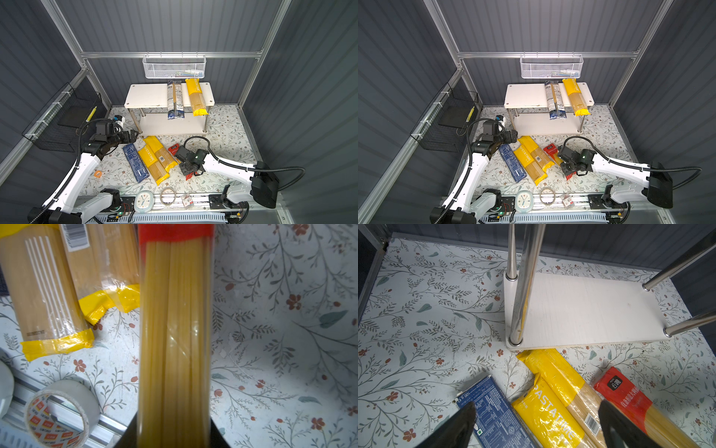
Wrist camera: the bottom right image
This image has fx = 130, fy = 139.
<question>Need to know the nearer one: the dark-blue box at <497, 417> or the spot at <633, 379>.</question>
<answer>The dark-blue box at <497, 417>.</answer>
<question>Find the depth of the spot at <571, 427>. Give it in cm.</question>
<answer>26.5cm.</answer>
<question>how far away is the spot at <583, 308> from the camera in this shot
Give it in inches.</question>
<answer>13.3in.</answer>
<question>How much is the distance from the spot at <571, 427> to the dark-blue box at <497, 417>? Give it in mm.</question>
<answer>154mm.</answer>
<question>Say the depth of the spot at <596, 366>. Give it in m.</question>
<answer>0.361m.</answer>
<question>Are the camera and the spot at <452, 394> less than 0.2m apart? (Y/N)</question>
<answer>N.</answer>
